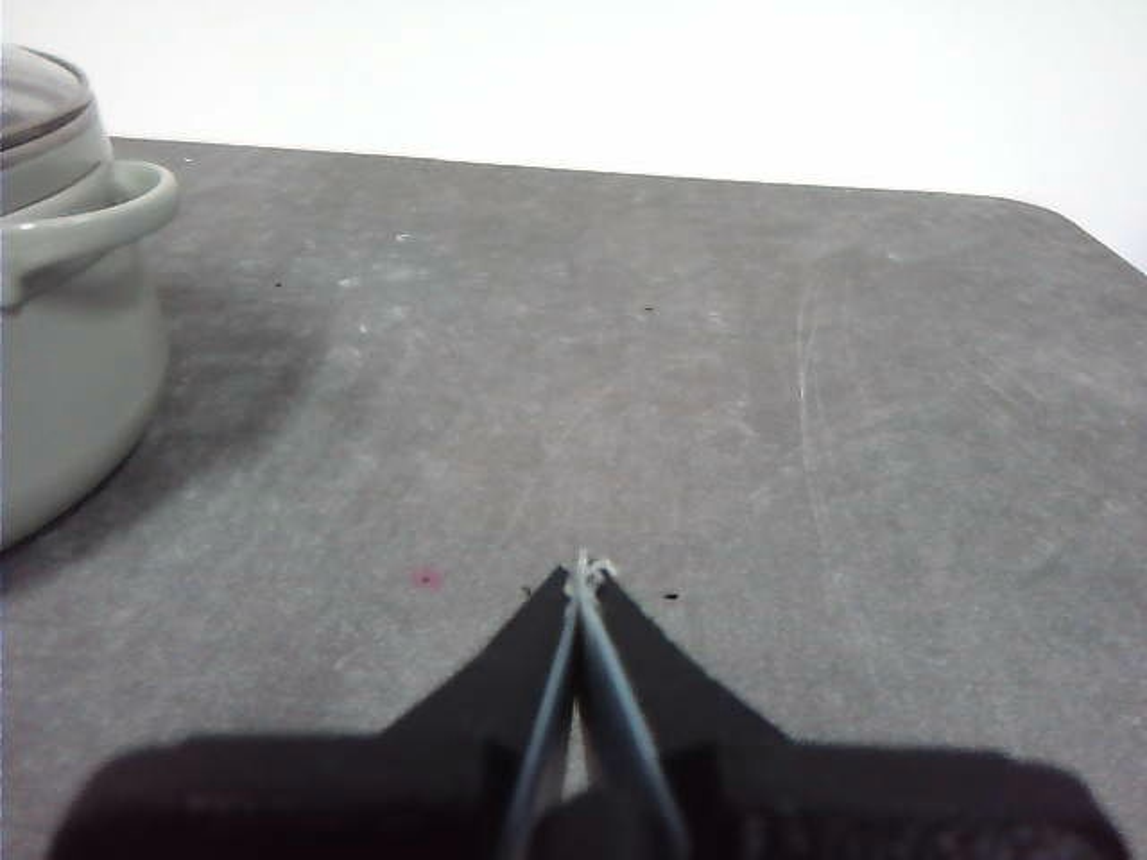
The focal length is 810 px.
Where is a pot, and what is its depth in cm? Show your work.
Position in the image: (81, 323)
Edges: (88, 88), (88, 490)
Size in pixels = 490 − 88 = 402 px
Actual size ≈ 14.5 cm
Depth = focal length × actual size / size in pixels = 810 × 14.5 / 402 = 29.2 cm
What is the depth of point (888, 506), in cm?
34.6
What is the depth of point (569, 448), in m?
0.367
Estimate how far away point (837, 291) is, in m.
0.535
